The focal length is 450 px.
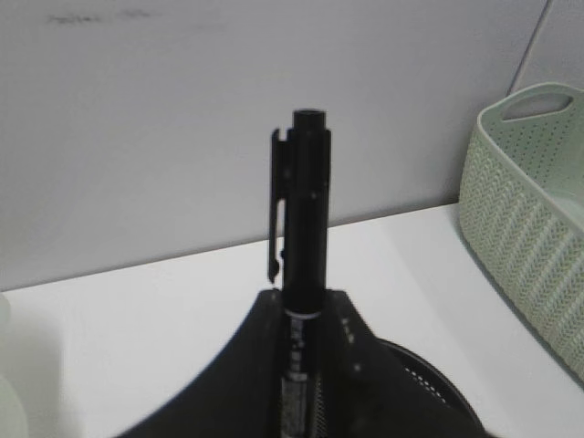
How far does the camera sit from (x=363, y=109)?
28.7 cm

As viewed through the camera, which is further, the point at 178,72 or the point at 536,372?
the point at 536,372

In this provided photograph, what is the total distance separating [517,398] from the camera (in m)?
0.251

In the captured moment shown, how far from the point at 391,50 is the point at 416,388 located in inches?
8.97

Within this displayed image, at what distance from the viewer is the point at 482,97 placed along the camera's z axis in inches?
12.44

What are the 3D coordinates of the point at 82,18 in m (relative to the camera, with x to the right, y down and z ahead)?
(-0.092, -0.081, 0.199)

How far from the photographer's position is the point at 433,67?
284 millimetres

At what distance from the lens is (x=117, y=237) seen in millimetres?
289

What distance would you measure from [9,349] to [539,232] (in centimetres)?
30.5

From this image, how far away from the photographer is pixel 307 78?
0.846 feet

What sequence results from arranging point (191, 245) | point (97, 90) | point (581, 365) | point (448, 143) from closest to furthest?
point (97, 90) → point (581, 365) → point (191, 245) → point (448, 143)

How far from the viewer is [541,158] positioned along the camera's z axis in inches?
14.27

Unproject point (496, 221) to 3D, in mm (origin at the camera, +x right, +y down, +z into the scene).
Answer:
(130, 12, 288)

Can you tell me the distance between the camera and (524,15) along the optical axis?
0.920ft

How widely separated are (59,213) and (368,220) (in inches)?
8.66

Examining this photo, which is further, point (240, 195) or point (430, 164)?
point (430, 164)

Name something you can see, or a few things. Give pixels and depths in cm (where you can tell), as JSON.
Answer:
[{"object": "black pen", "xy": [300, 228], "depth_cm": 10.1}, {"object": "pen holder", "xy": [434, 381]}]

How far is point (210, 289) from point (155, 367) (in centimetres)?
5.8
